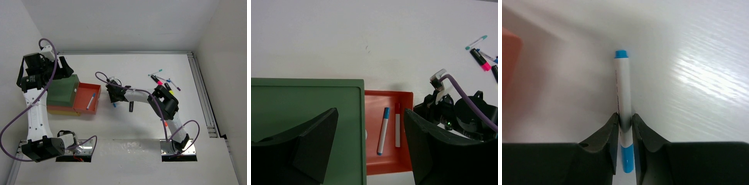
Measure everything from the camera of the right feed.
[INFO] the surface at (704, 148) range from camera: 3.3cm.
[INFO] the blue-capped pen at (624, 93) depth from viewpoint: 13.0cm.
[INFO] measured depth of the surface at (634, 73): 14.0cm.
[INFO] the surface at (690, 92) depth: 13.5cm.
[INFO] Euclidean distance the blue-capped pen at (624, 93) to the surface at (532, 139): 13.1cm.
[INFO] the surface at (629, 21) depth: 13.1cm.
